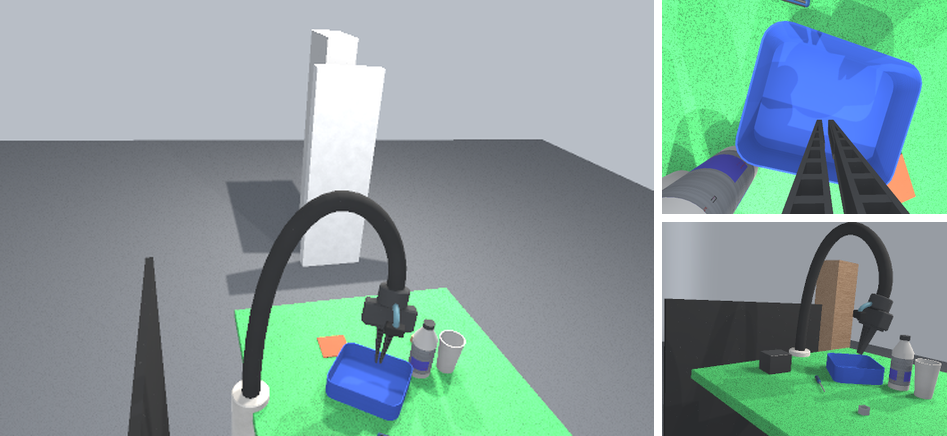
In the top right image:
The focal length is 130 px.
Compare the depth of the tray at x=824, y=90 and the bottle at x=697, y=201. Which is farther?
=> tray
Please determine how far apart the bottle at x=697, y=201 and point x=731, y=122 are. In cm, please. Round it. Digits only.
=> 10
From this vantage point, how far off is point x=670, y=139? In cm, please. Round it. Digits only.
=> 20
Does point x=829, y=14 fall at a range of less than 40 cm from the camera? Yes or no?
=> Yes.
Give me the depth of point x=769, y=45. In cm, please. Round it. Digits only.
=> 16
